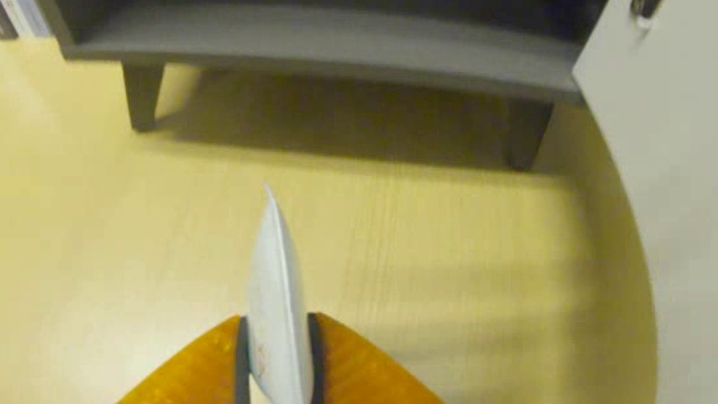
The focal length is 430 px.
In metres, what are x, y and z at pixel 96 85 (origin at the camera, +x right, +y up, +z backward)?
(-0.253, 0.127, -0.347)

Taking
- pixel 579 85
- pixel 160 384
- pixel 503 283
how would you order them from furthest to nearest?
pixel 503 283 → pixel 579 85 → pixel 160 384

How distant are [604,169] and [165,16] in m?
0.382

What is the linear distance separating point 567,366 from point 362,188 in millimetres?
220

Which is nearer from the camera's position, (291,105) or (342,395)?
(342,395)

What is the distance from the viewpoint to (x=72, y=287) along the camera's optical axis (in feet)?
0.849

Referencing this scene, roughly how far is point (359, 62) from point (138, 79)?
179 millimetres

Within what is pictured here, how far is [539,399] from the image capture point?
9.88 inches

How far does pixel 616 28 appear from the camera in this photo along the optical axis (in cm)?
18.1

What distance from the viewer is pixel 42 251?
26.8 cm

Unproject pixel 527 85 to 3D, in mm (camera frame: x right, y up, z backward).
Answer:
(101, 73, -229)

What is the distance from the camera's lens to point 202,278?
275 mm

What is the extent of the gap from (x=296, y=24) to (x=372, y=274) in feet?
0.625

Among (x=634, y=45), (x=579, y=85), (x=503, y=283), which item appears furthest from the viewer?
(x=503, y=283)

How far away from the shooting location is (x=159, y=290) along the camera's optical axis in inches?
10.53

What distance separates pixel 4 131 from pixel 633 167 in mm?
506

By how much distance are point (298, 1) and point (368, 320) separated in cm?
24.2

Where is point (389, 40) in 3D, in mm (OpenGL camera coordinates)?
(21, 107, -234)

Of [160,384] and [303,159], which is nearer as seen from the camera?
[160,384]

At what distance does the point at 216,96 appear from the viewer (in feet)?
1.141

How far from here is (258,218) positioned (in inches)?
11.80

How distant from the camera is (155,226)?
28.8 centimetres

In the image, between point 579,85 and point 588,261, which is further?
point 588,261
